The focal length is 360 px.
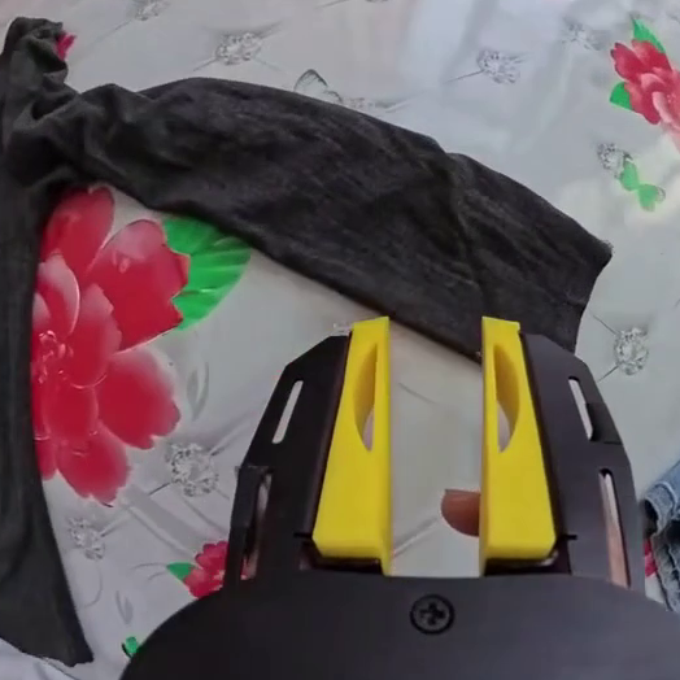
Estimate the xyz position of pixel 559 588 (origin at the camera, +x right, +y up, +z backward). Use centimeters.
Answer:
(3.1, -3.9, -4.1)

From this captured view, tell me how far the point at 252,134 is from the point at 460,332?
183 mm

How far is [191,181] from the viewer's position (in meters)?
0.221

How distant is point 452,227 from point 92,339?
0.252m

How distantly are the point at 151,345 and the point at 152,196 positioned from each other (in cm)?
9.9

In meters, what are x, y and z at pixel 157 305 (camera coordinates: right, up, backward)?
(-0.119, 0.021, -0.225)

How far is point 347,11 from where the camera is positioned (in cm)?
22.8

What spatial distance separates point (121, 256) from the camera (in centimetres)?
22.8

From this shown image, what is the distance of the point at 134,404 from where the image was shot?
0.734 ft

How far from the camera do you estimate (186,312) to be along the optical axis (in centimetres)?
22.3

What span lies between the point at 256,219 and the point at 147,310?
3.64 inches

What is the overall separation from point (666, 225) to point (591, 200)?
8.5 cm

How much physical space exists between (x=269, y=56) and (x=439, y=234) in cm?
19.4

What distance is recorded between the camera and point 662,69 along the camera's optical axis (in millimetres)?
216

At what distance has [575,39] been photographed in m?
0.220

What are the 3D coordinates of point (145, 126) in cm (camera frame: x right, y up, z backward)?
(-14.3, 14.5, -21.5)

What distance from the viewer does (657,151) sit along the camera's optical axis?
0.705 ft

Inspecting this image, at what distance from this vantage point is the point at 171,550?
22.1 centimetres
